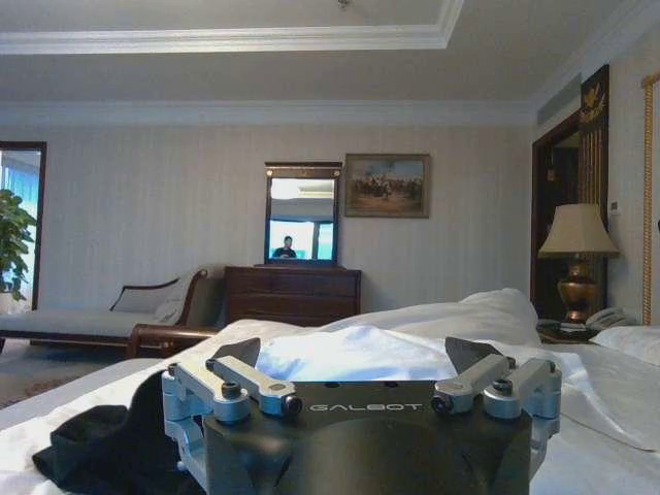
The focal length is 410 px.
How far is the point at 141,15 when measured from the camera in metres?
2.765

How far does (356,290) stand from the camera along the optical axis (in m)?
3.324

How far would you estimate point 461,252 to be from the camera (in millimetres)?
3739

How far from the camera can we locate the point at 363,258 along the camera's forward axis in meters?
3.806

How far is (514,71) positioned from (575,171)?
3.161 feet

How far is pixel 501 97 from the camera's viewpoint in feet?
11.980

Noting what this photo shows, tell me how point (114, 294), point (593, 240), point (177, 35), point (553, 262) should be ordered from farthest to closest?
point (114, 294)
point (553, 262)
point (177, 35)
point (593, 240)

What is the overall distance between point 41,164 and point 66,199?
468 mm

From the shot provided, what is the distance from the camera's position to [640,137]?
223.4 cm

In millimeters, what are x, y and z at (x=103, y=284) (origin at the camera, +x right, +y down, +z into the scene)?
(-2239, 314, 3983)

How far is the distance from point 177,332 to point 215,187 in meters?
2.295

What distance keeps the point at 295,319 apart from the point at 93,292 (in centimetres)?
215.4

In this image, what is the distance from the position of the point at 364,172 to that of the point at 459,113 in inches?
40.93

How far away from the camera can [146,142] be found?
400.8 centimetres

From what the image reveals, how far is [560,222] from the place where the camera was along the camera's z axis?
2444 mm

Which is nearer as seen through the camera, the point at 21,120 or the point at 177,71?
the point at 177,71

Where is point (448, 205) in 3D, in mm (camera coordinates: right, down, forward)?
(1086, -432, 3766)

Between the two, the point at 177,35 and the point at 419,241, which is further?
the point at 419,241

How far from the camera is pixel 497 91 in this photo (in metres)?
3.537

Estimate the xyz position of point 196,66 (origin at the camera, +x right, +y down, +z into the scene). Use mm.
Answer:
(-1073, -1484, 3227)

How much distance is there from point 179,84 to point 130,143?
0.907m

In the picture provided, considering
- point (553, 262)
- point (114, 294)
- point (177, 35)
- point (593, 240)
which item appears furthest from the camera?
point (114, 294)

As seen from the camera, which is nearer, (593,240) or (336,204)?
(593,240)
